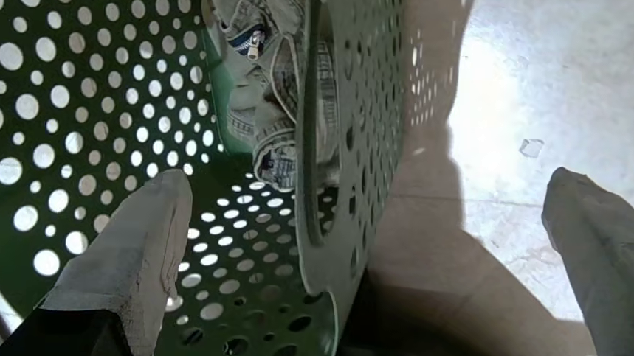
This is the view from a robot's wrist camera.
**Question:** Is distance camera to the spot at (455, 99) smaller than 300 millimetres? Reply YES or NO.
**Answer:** NO

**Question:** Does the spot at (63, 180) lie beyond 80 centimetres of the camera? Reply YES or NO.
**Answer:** NO

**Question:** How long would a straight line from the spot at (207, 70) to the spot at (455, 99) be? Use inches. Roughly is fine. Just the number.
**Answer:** 11

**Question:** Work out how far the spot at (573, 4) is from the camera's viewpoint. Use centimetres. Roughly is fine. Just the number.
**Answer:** 42

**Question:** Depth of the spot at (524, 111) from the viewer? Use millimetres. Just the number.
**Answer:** 474

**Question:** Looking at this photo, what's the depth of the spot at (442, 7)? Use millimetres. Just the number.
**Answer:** 467

